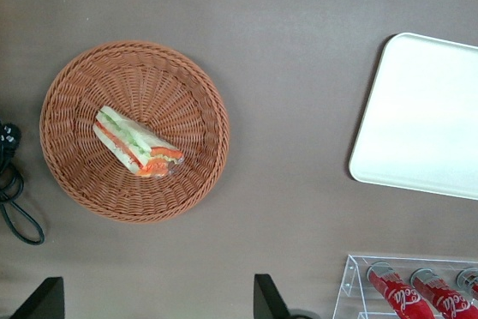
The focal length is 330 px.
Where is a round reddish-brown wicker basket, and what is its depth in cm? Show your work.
Position in the image: (68, 111)
Edges: (39, 132), (229, 132)
Span in pixels = 229 - 39 = 190 px
Real span: about 29.2 cm
Depth = focal length * real span / span in pixels = 330 * 29.2 / 190 = 50.7 cm
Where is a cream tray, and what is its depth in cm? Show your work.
Position in the image: (436, 111)
Edges: (411, 189), (435, 39)
Span in pixels = sqrt((435 - 411)^2 + (189 - 39)^2) = 152 px
Real span: about 27.0 cm
Depth = focal length * real span / span in pixels = 330 * 27.0 / 152 = 58.6 cm
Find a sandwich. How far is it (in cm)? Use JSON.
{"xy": [138, 144], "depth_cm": 46.2}
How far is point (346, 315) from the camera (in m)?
0.704
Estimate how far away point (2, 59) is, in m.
0.529
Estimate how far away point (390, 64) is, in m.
0.562
